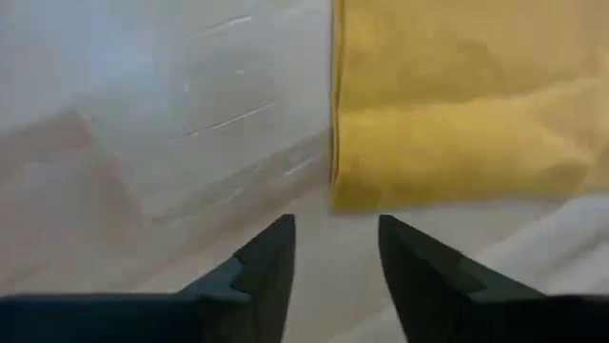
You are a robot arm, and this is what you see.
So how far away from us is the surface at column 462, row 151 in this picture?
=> 5.4in
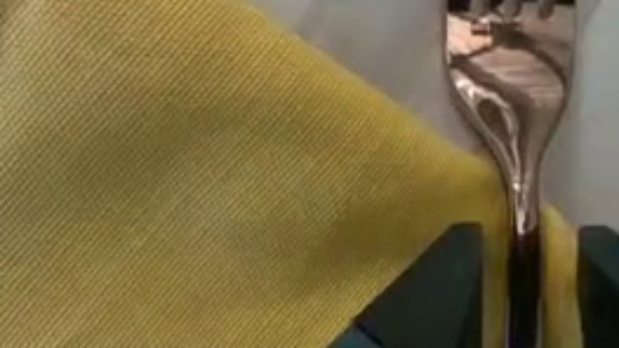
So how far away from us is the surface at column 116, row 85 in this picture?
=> 4.0in
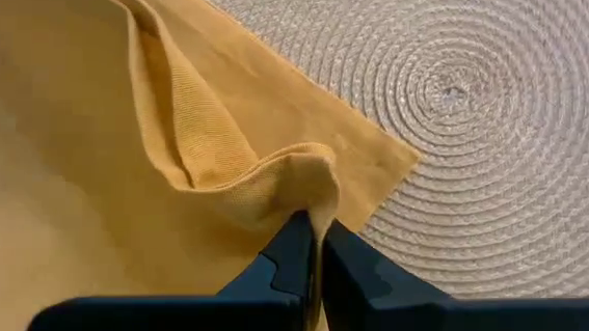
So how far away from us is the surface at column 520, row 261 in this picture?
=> 6.5in
